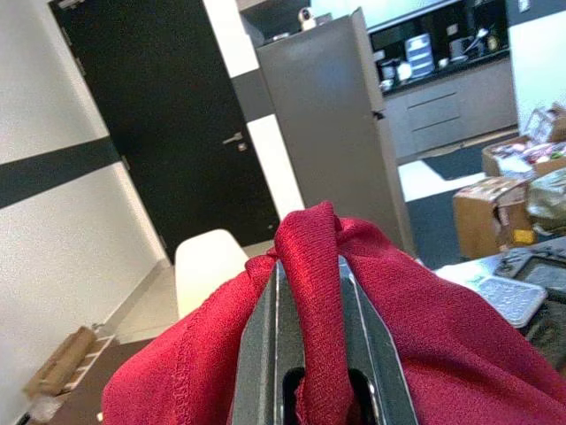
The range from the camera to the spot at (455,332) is 10 cm.
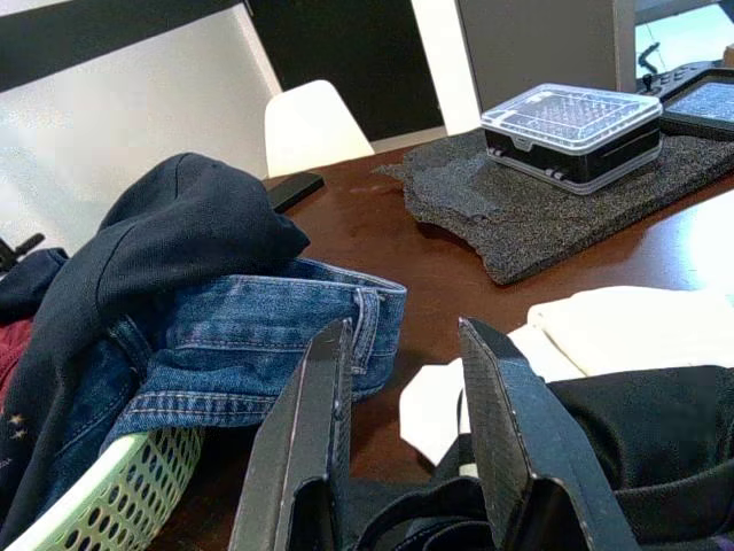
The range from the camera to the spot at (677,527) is 14 cm.
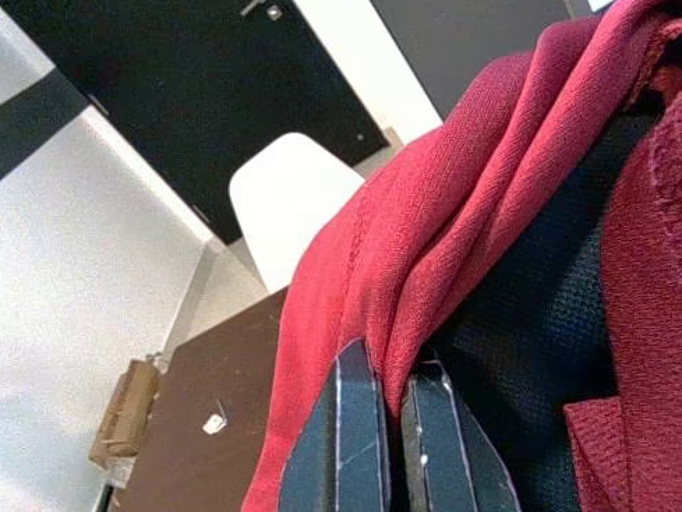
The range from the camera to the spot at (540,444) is 9 cm.
